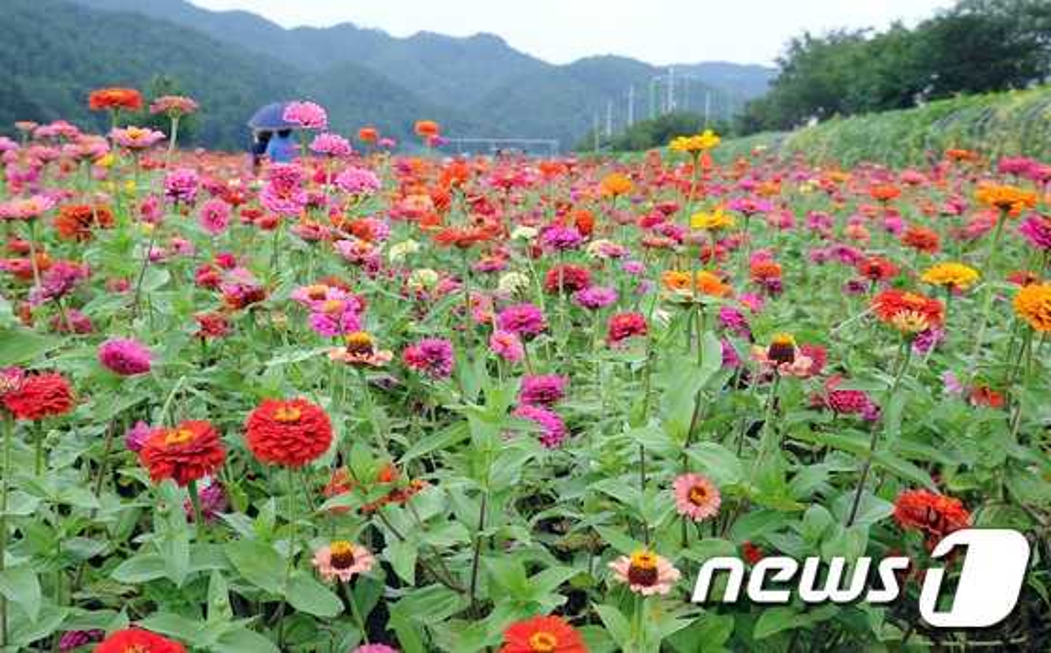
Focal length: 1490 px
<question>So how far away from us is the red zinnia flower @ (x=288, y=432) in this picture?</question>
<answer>approx. 1.21 metres</answer>
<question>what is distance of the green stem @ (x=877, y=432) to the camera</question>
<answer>approx. 1.34 metres</answer>
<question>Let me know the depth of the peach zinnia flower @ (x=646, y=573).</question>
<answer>approx. 1.17 metres</answer>
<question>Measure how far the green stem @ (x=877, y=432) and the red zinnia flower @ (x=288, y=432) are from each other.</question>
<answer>approx. 0.53 metres</answer>
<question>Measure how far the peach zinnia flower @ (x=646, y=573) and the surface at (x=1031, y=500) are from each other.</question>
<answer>approx. 0.47 metres</answer>
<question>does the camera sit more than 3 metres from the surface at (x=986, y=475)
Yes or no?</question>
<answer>no</answer>
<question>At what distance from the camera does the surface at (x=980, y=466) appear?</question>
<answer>approx. 1.48 metres</answer>
